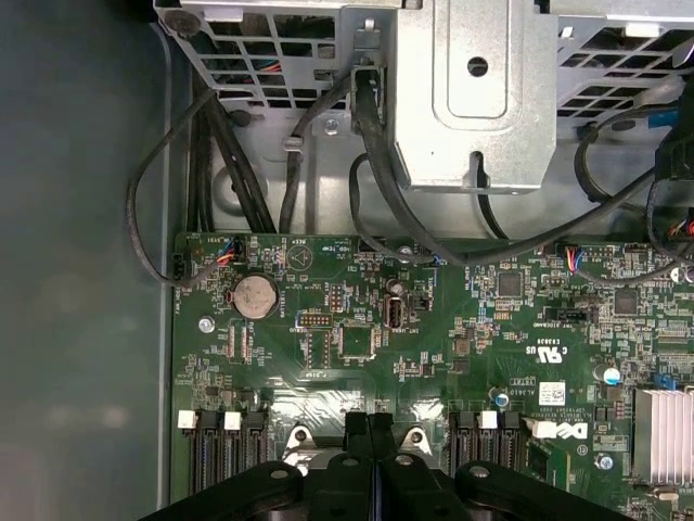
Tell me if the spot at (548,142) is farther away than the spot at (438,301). Nope.
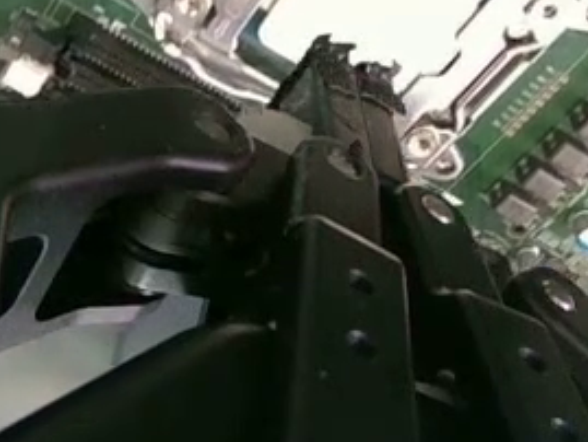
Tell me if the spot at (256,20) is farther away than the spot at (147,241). Yep.
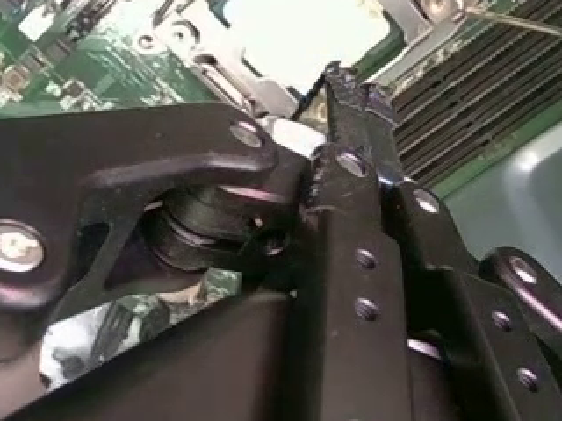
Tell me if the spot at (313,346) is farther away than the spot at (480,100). Nope.
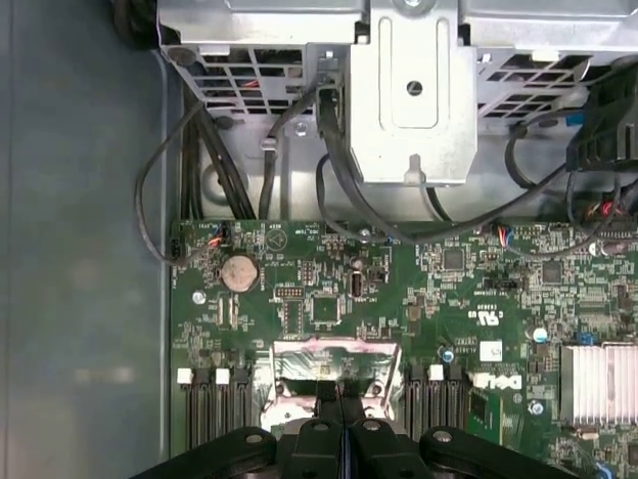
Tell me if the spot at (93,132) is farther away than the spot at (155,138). Nope.
